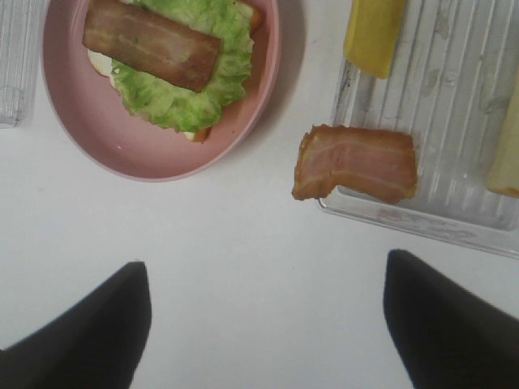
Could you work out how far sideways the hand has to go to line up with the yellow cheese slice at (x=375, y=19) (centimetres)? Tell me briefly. 8 cm to the right or so.
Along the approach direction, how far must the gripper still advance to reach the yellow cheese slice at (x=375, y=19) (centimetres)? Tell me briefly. Still 18 cm.
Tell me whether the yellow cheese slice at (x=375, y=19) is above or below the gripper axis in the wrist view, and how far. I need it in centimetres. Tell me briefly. Estimate: 7 cm up.
